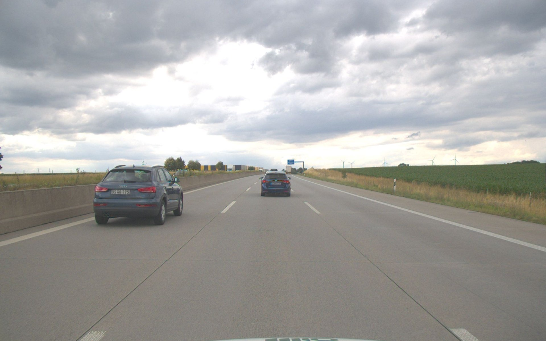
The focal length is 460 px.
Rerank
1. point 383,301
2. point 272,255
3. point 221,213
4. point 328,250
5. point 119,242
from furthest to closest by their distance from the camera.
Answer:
1. point 221,213
2. point 119,242
3. point 328,250
4. point 272,255
5. point 383,301

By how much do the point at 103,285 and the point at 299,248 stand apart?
4028 mm

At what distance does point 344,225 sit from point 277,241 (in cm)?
356

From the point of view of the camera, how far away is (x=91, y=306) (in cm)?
511

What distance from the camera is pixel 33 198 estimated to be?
39.5 feet

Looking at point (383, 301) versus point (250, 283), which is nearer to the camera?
point (383, 301)

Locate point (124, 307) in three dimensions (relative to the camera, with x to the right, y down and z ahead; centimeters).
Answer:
(-169, 148, 509)

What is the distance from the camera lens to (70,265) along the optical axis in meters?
7.14

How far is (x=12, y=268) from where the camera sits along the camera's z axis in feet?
22.8

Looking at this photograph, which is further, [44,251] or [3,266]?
[44,251]

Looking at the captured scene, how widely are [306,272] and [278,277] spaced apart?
54 centimetres

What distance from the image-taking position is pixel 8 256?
25.9 feet

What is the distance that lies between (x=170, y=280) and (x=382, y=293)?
2.83 m

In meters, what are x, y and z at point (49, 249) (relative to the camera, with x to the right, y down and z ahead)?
(-4.25, 1.46, 8.58)

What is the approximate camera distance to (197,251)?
8520 millimetres

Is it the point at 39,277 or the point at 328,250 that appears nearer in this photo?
the point at 39,277

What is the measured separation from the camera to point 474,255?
8.54m

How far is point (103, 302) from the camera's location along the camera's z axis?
17.3ft

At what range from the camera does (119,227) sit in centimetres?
1188

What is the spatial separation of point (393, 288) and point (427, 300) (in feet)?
2.27

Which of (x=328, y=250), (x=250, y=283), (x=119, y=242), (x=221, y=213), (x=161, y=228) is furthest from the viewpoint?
(x=221, y=213)

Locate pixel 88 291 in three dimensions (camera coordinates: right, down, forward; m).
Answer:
(-2.32, 1.45, 5.62)

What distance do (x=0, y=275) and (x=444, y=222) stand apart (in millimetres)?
11855
